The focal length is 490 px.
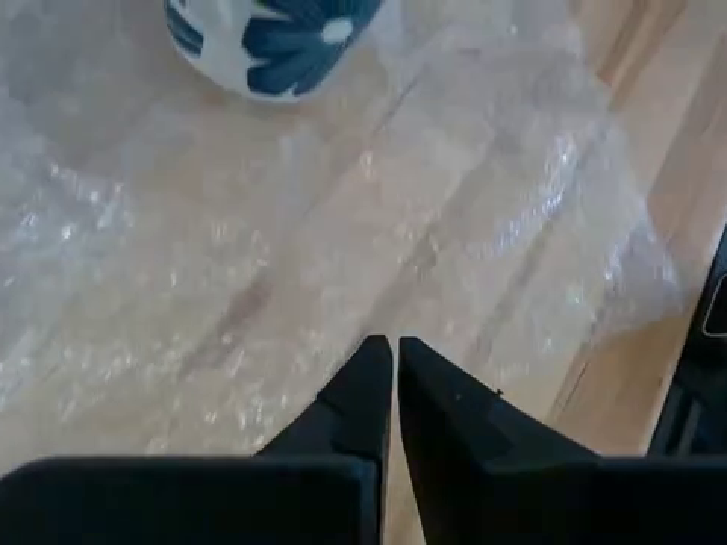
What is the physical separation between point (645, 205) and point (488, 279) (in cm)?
11.5

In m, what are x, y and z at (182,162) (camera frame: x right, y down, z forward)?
(-0.071, -0.043, 0.192)

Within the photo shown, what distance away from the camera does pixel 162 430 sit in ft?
0.54

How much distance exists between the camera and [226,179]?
196mm

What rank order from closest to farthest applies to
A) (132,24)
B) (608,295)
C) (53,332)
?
(53,332)
(132,24)
(608,295)

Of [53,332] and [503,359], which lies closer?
[53,332]

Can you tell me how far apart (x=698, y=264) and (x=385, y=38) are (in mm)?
207

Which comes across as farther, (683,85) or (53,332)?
(683,85)

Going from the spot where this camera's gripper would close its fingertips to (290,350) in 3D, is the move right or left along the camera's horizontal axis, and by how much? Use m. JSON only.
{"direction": "left", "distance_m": 0.036}

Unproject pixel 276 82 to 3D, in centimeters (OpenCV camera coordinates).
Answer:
(-3.3, -7.2, 18.6)

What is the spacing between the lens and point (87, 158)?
180 millimetres

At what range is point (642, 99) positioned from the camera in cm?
29.1

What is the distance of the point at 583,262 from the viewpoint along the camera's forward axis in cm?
24.4

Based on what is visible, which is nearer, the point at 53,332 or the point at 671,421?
the point at 53,332

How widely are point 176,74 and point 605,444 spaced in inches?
9.66

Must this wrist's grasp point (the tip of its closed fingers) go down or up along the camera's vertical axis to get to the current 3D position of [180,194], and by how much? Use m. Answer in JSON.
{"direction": "up", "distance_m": 0.050}

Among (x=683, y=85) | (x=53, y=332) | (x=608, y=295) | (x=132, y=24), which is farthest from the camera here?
(x=683, y=85)

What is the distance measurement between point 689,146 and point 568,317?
0.15 m

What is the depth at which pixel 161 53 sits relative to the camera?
20.1 cm

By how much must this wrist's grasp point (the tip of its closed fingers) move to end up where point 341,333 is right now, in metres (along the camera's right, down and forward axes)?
(-0.016, 0.004, 0.084)

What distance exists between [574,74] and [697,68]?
104 millimetres

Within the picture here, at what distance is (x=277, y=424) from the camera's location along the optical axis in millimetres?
177

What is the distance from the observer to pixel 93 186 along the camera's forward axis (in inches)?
6.99

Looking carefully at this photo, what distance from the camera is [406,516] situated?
0.18m

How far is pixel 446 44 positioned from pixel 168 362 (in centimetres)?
20.3

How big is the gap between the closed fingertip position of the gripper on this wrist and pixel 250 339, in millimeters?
88

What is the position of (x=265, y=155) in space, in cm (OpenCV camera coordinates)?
(-4.1, -4.9, 20.4)
